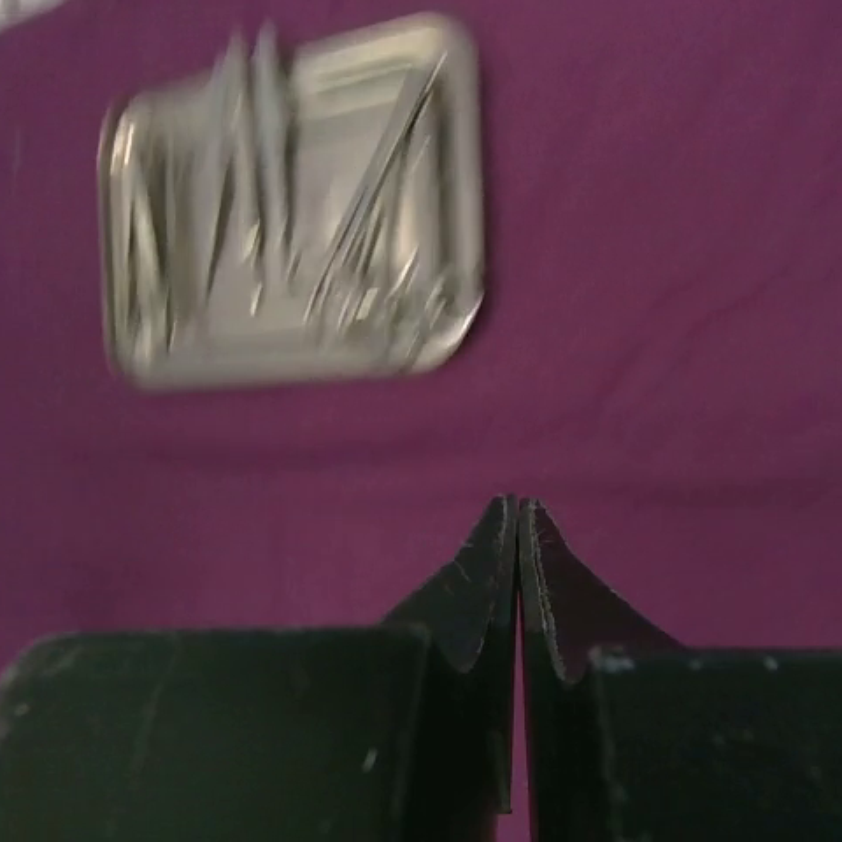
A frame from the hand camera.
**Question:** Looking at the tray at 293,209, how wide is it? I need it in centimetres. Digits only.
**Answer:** 17.0

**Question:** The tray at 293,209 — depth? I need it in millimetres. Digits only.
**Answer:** 372

